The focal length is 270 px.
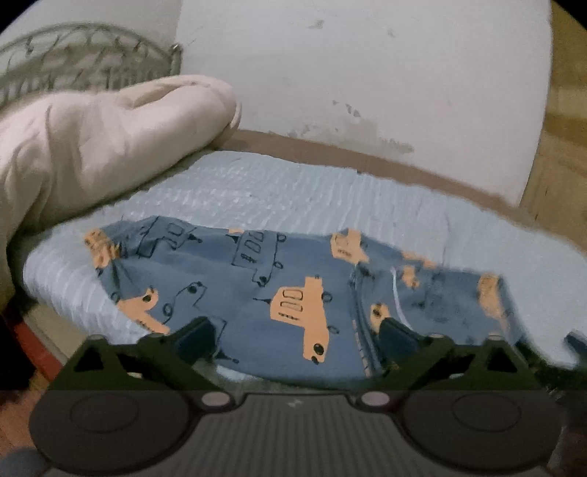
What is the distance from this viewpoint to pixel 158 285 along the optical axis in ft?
0.59

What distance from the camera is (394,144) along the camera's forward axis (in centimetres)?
128.6

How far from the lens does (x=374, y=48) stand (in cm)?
105.7

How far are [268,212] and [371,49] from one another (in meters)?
1.28

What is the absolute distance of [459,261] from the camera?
1.111 ft

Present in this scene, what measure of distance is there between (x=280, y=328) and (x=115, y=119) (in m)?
0.42

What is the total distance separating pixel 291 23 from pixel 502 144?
1.32m

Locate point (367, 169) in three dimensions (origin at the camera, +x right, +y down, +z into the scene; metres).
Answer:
(0.279, -0.327, 0.998)

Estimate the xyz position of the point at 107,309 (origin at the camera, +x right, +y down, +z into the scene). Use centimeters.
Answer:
(-14.1, 4.1, 16.6)

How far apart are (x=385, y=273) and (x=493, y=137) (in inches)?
55.59

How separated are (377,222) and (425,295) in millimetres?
191

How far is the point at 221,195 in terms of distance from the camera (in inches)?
16.53

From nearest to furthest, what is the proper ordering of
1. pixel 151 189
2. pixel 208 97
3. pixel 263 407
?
pixel 263 407 → pixel 151 189 → pixel 208 97

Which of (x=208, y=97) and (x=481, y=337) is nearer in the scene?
(x=481, y=337)

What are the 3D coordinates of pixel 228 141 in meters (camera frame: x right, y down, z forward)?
(-0.295, -0.494, 1.099)

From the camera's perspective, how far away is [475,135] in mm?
1108

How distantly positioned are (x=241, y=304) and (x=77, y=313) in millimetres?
146

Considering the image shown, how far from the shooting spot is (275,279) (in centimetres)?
23.0

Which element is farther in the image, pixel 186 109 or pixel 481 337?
pixel 186 109

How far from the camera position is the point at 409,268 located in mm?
283

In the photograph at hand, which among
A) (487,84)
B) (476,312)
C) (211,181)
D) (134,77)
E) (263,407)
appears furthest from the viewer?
(134,77)

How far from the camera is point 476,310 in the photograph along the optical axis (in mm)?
232

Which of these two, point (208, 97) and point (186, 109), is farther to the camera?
point (208, 97)
